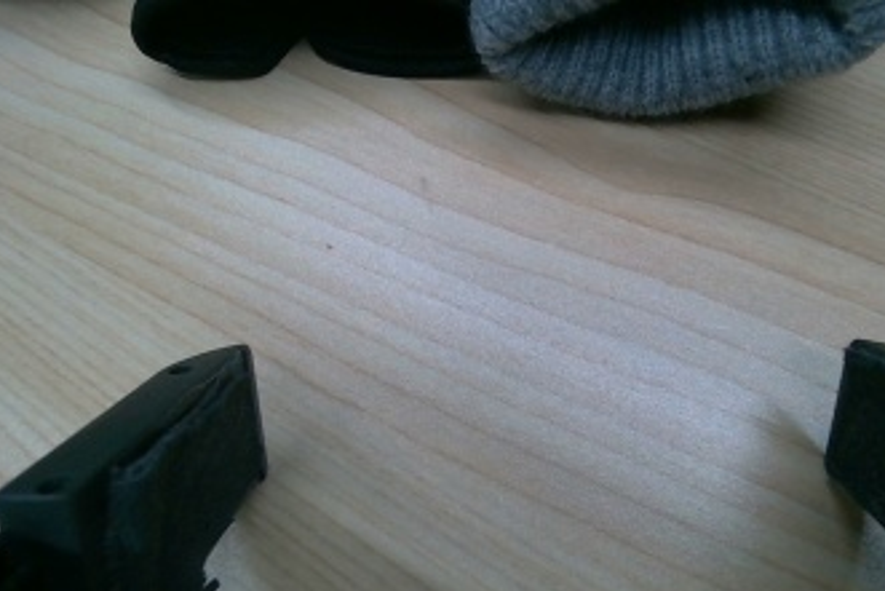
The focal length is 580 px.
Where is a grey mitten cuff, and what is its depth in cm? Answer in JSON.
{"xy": [616, 57], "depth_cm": 12.0}
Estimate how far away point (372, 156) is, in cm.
12.8
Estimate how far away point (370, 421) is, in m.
0.10
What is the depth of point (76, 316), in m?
0.11
